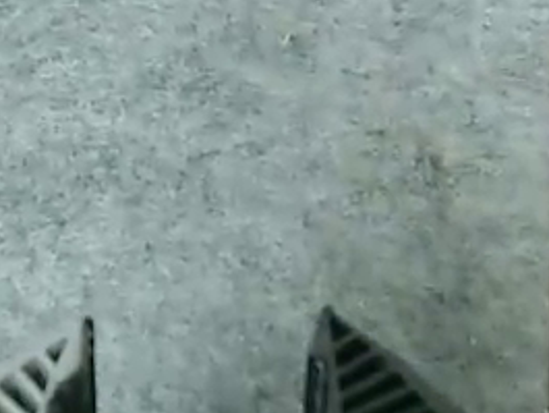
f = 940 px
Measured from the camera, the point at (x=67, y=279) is 17.9 cm away.
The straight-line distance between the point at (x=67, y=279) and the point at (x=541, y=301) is 9.3 cm.
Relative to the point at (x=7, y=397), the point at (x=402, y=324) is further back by 7.9 cm.
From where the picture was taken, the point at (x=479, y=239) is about 19.9 cm away.
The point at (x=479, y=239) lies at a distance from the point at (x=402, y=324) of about 2.6 cm.
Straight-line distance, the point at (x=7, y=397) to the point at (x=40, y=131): 9.3 cm.
